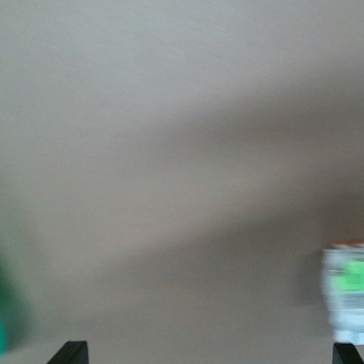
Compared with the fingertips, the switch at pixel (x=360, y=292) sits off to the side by 3 inches right.
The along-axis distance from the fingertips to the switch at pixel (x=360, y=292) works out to 4 inches.
